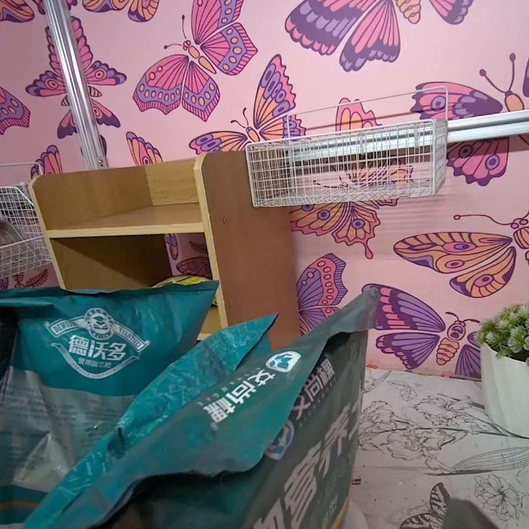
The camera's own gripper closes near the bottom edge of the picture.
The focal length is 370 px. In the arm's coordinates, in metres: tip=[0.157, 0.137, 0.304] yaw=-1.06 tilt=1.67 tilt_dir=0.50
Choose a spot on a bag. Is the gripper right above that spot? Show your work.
Bag: at (94, 345)
Where the gripper would land: below the image
Gap right in the image ≈ -0.151 m
Gap up in the image ≈ 0.173 m
Image right, in the arm's axes = (cos(yaw), sin(yaw)) = (cos(-1.06), sin(-1.06)) = (0.489, -0.872)
Image up, in the arm's axes = (-sin(yaw), cos(yaw)) = (0.872, 0.489)
Move = gap right × image right + gap up × image up = -0.151 × (0.489, -0.872) + 0.173 × (0.872, 0.489) = (0.077, 0.216) m
Target = tip + move = (0.157, 0.137) + (0.077, 0.216) = (0.234, 0.353) m
Distance to move = √(0.077² + 0.216²) = 0.229 m
Lined up (within 0.02 m)? 0.229 ≥ 0.02, so no
